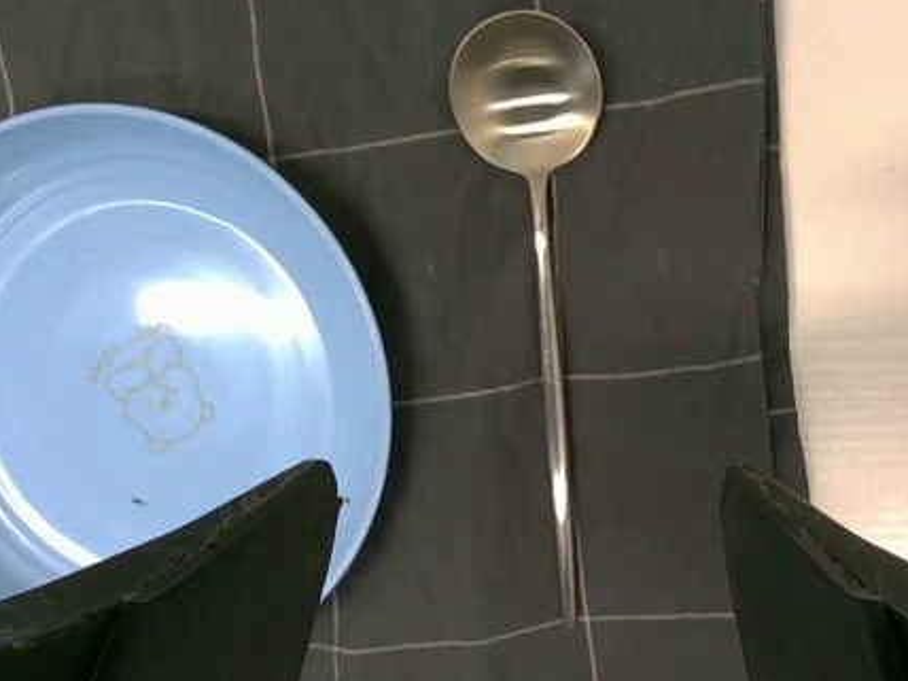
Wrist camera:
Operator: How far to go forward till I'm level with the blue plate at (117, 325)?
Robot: The forward distance from the fingertips along the gripper's pointing direction to the blue plate at (117, 325) is 13 centimetres.
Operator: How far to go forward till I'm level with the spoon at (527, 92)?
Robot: The forward distance from the fingertips along the gripper's pointing direction to the spoon at (527, 92) is 16 centimetres.
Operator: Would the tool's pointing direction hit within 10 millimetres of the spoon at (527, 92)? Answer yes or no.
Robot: No.
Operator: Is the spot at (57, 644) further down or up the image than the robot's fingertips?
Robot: The spot at (57, 644) is further down in the image.
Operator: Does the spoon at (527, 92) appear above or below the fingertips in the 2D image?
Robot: The spoon at (527, 92) appears above the fingertips in the 2D image.
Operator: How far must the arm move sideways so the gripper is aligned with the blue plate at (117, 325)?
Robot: The side offset from the fingertips to the blue plate at (117, 325) works out to 16 centimetres to the left.
